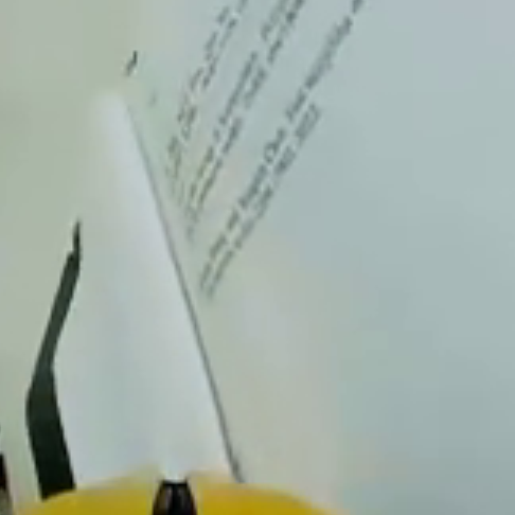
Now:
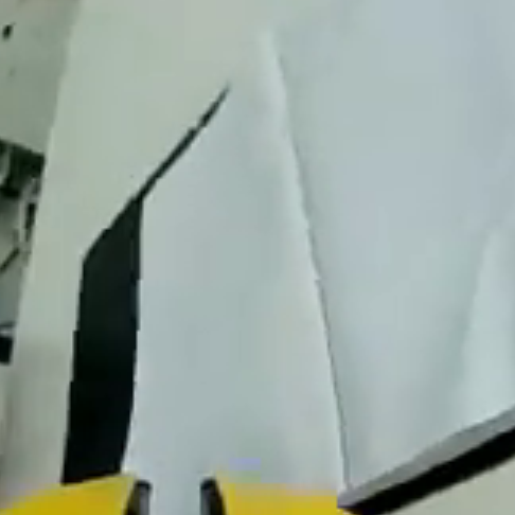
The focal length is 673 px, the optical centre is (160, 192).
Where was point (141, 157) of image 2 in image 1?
[35, 276]
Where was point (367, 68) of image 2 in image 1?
[429, 374]
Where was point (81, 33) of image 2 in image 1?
out of view
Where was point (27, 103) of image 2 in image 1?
out of view
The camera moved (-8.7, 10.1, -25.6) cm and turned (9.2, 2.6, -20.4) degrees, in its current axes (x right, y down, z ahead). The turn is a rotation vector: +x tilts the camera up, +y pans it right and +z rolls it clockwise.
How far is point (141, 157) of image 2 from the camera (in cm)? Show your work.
Match in image 1: (35, 276)
Lens distortion: small
With the camera's turn undone = (35, 276) rotated by (-9.2, -2.6, 20.4) degrees = (-42, 331)
Shift in x = -42 - 141 = -183 px
Pixels from centre = -42 - 160 = -202 px
Depth = (focal length × move right - pixels from centre × move ahead) / shift = (673 × (-8.7) - (-202) × (-25.6)) / (-183) = (-5855.1 - 5171.2) / (-183) = -11026.3 / (-183) = 60.3 cm
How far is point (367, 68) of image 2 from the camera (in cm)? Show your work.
Match in image 1: (429, 374)
Lens distortion: too large to triangulate
Depth ≈ 32.1 cm
